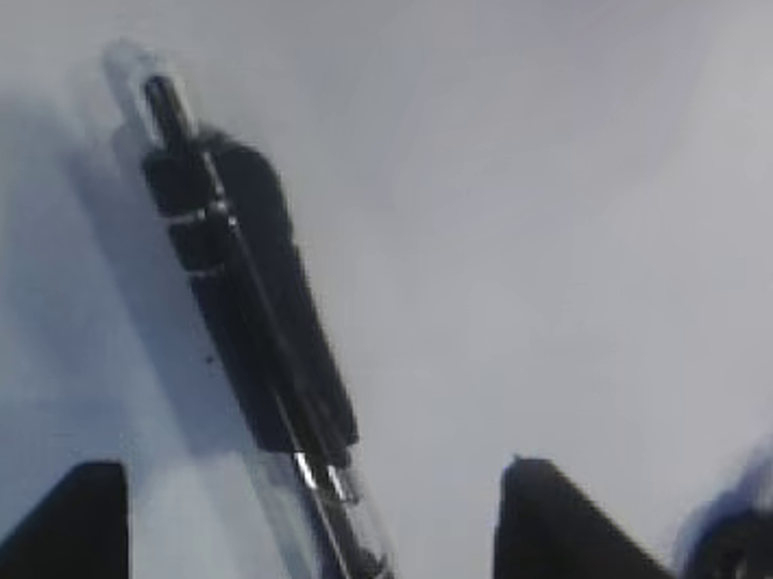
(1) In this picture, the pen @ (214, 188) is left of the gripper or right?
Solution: left
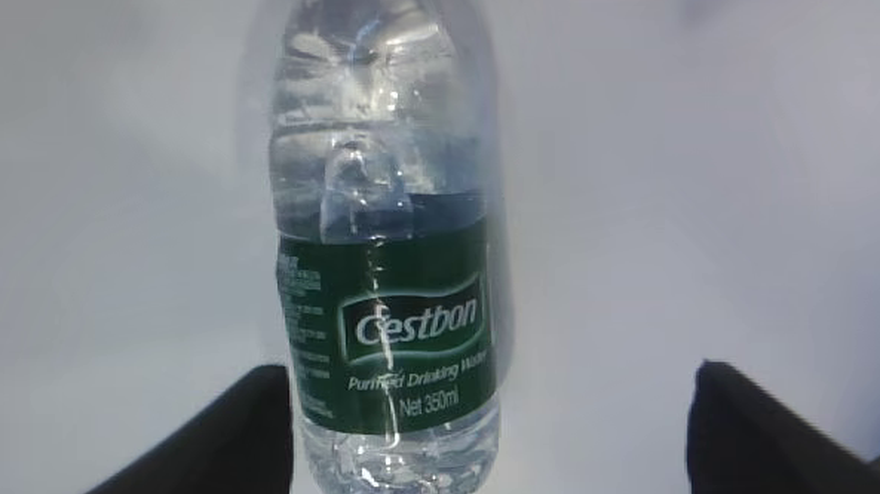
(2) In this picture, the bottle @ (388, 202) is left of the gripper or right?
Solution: left
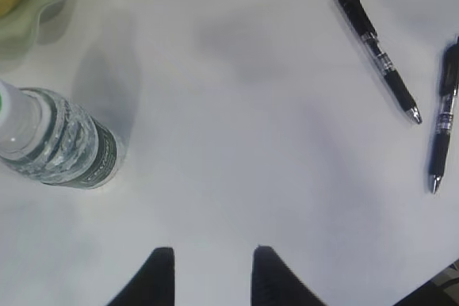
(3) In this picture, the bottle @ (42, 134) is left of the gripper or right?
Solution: left
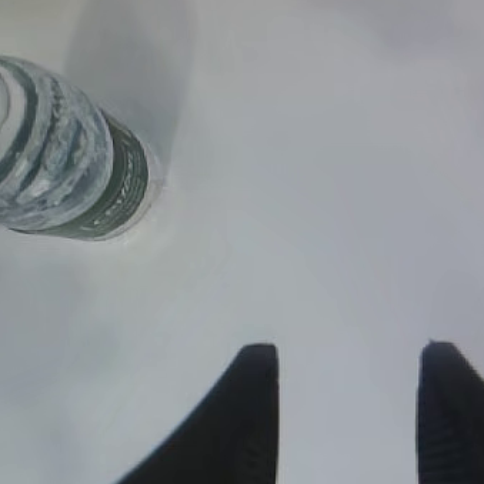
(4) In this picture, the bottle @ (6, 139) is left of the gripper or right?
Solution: left
